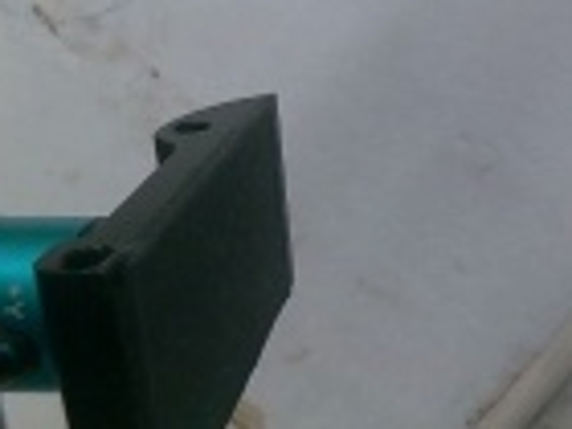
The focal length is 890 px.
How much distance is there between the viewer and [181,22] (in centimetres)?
22.0

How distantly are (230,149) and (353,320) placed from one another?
10.7cm

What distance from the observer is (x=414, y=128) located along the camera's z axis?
19.6 cm

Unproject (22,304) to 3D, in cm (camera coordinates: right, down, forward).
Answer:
(-2.2, 0.8, 8.8)

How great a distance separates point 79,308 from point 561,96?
132 millimetres

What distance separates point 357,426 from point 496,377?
3.2 centimetres

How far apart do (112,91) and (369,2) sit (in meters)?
0.066

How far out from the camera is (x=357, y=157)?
20.0cm

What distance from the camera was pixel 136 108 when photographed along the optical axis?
223mm

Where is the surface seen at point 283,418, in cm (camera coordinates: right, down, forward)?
(0.1, 4.4, 20.3)

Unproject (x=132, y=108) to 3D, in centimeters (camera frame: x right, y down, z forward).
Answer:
(-3.4, -2.5, 22.3)

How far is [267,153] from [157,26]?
0.390 ft

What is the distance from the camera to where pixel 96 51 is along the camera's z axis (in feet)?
0.748

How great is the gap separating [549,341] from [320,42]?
0.085 metres

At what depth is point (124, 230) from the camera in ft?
0.274

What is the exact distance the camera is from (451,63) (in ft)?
0.635

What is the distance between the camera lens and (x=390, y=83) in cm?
19.9

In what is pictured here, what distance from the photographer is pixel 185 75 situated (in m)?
0.219
